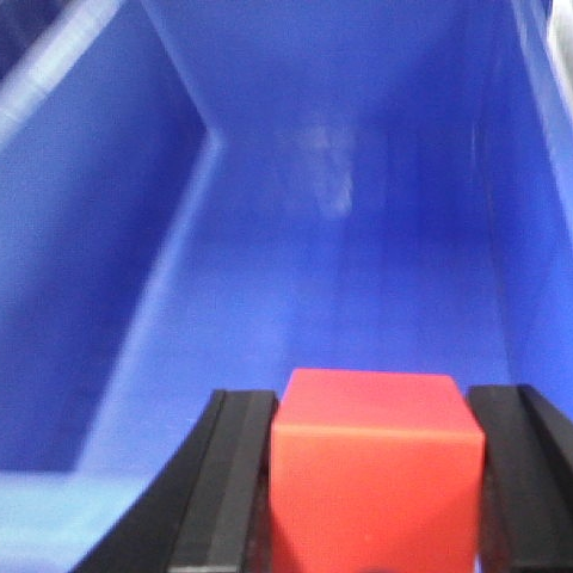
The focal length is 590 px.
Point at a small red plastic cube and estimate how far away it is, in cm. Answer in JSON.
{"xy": [376, 466], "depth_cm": 9.1}
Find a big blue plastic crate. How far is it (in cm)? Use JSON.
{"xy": [346, 215], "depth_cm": 53.7}
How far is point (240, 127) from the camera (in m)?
0.623
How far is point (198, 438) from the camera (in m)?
0.095
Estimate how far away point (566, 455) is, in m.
0.084
